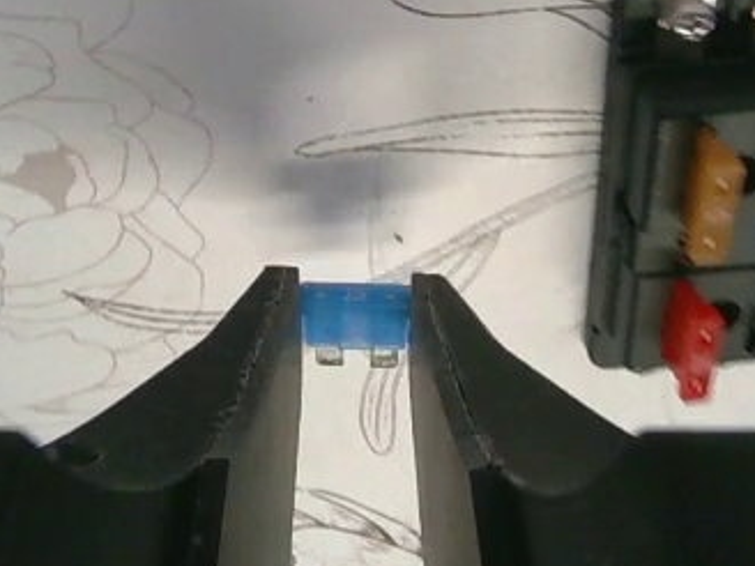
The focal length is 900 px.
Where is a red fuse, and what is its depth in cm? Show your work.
Position in the image: (691, 320)
Edge pixels: (664, 336), (720, 349)
Size in the image = √((720 - 664)² + (349 - 336)²) = 57 px
Actual size ≈ 1.0 cm
Depth = focal length · actual size / size in the image = 900 · 1.0 / 57 = 15.8 cm
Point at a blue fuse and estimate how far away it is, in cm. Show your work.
Position in the image: (348, 316)
Edge pixels: (356, 284), (356, 348)
Size in the image = 348 - 284 = 64 px
Actual size ≈ 1.1 cm
Depth = focal length · actual size / size in the image = 900 · 1.1 / 64 = 15.5 cm
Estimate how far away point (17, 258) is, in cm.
17.1
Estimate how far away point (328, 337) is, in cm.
15.3
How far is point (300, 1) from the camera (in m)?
0.143
